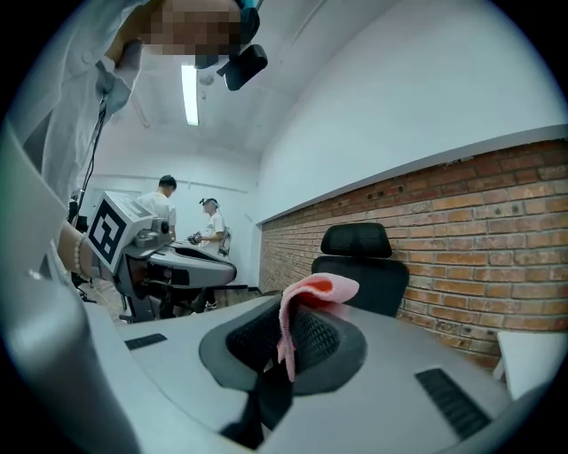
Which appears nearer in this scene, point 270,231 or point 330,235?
point 330,235

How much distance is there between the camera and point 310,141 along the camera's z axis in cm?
117.9

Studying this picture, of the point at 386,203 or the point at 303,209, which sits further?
the point at 303,209

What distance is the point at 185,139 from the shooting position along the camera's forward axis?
2.50 meters

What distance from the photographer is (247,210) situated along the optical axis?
3102 millimetres

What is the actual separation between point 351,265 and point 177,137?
4.26 meters

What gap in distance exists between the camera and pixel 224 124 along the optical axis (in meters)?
2.26

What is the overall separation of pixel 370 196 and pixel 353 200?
0.13m

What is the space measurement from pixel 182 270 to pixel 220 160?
140.68 inches

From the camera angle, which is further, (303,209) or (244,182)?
(244,182)

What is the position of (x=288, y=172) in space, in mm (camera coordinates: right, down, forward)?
(38, -665, 1559)

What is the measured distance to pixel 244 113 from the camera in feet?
6.58

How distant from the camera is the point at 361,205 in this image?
799mm

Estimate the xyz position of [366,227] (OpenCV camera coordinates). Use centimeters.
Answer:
(40.8, 0.1, 62.5)

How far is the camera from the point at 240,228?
2999 millimetres

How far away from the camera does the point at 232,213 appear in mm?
2962

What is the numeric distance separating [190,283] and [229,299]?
266.7 centimetres

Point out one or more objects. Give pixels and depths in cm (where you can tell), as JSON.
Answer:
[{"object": "cloth", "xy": [307, 286]}, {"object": "chair", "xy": [359, 262], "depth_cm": 68.4}]
